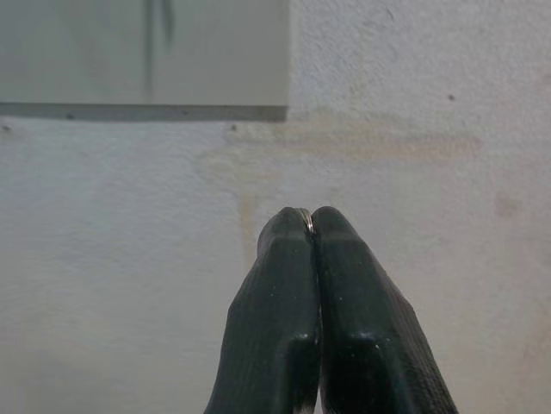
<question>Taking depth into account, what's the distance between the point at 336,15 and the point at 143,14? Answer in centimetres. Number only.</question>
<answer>11.1</answer>
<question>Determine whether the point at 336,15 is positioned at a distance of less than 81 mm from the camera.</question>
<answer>no</answer>
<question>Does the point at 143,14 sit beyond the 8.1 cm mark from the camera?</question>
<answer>yes</answer>
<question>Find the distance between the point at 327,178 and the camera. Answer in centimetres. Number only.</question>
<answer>23.5</answer>
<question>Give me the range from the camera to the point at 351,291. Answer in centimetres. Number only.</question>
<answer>6.4</answer>
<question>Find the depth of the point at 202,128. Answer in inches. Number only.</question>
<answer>9.0</answer>
